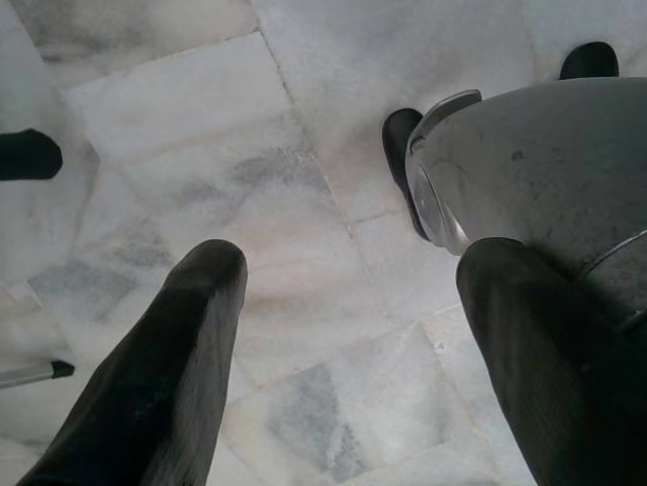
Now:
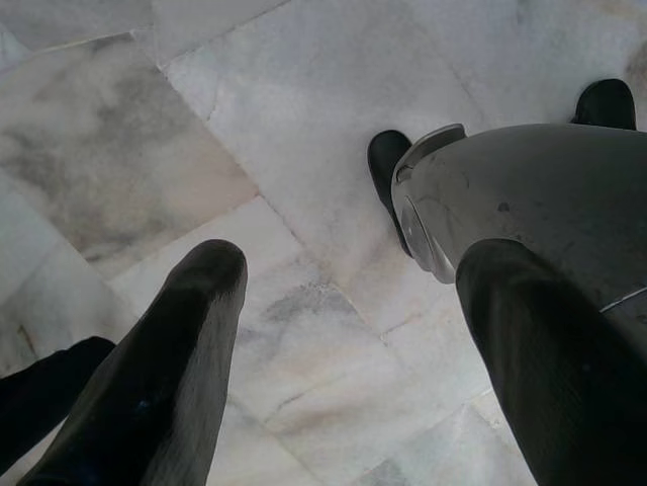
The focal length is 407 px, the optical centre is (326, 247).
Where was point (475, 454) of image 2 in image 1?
[411, 376]
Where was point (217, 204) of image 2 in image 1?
[209, 29]
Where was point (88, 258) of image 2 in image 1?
[45, 57]
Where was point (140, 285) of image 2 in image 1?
[99, 101]
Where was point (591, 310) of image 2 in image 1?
on the gripper
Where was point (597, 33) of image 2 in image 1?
out of view
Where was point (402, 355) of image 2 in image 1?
[365, 252]
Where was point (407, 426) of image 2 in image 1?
[351, 332]
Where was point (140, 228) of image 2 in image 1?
[114, 33]
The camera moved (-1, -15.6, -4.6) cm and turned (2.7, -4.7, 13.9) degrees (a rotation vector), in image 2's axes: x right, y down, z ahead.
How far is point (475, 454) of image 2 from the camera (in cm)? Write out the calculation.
Match in image 1: (411, 376)
Lens distortion: small
With the camera's turn undone = (411, 376) rotated by (-2.7, 4.7, -13.9) degrees = (480, 371)
Disparity in y = 371 - 454 = -83 px
Pixels from centre = 371 - 247 = 124 px
Depth = (focal length * move down - pixels from centre * move ahead) / disparity = (407 * (-15.6) - 124 * (-4.6)) / (-83) = (-6349.2 - (-570.4)) / (-83) = -5778.8 / (-83) = 69.6 cm
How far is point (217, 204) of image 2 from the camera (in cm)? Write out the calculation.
Match in image 1: (209, 29)
Lens distortion: small
With the camera's turn undone = (209, 29) rotated by (-2.7, 4.7, -13.9) degrees = (202, 86)
Disparity in y = 86 - 204 = -118 px
Pixels from centre = 86 - 247 = -161 px
Depth = (focal length * move down - pixels from centre * move ahead) / disparity = (407 * (-15.6) - (-161) * (-4.6)) / (-118) = (-6349.2 - 740.6) / (-118) = -7089.8 / (-118) = 60.1 cm
